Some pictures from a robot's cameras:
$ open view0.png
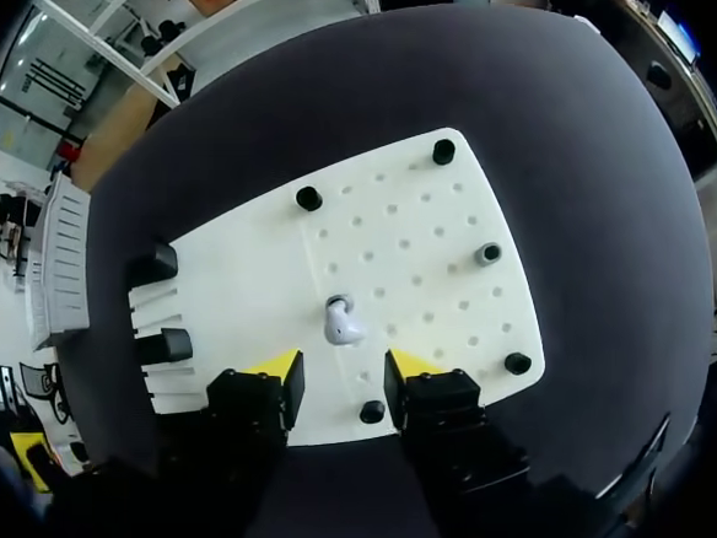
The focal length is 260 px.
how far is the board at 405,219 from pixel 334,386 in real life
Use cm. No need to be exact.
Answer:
10
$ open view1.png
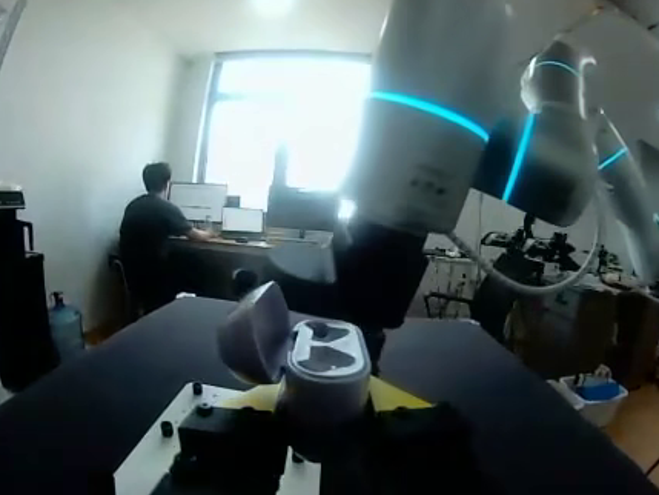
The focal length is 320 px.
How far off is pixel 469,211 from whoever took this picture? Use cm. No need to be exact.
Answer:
268
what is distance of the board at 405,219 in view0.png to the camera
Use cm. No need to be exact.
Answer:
14
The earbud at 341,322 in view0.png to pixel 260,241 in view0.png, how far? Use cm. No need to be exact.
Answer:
8
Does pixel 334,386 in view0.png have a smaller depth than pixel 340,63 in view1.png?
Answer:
yes
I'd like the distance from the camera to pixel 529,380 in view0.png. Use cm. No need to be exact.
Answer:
11
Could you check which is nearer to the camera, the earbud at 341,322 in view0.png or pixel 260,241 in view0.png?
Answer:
earbud at 341,322 in view0.png
